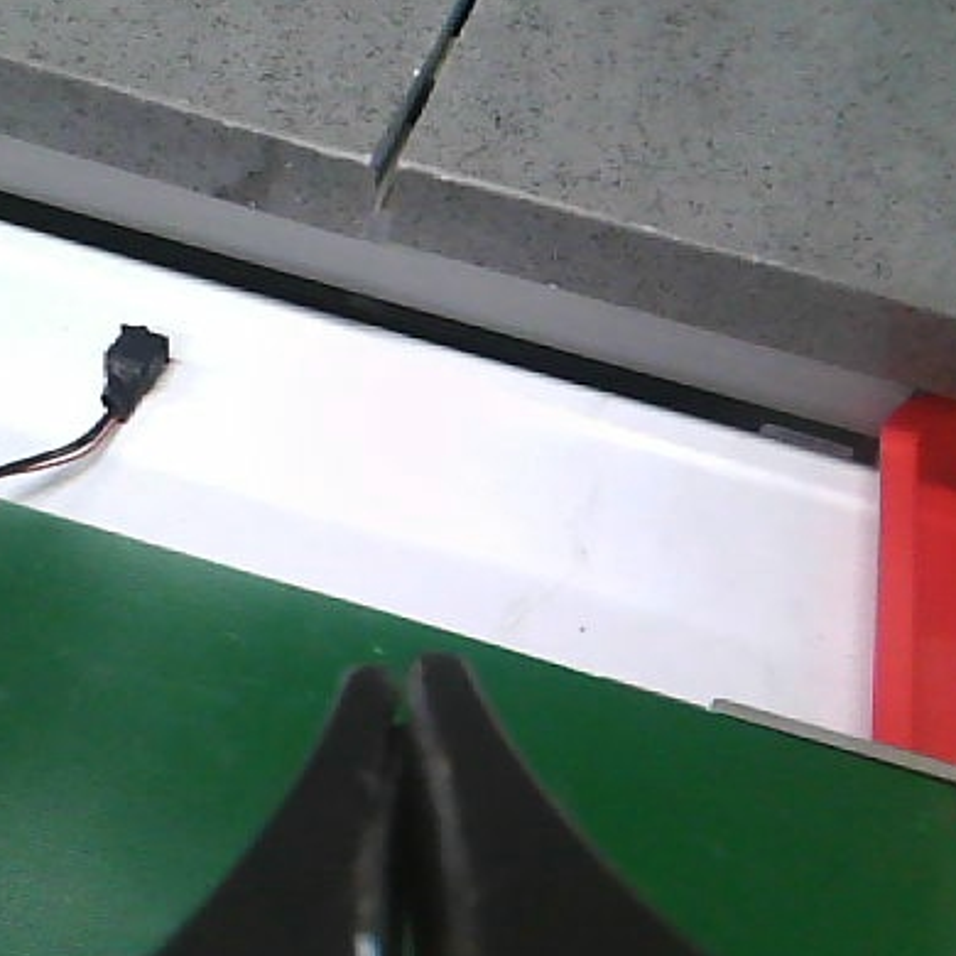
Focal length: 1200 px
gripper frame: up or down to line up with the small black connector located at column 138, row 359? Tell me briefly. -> It's down.
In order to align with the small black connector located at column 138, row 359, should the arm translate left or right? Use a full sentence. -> With respect to the fingers, the small black connector located at column 138, row 359 is located on the left.
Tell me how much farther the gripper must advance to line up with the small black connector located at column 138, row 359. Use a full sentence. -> Along the gripper's pointing direction, the small black connector located at column 138, row 359 lies ahead of the fingertips by 36.8 centimeters.
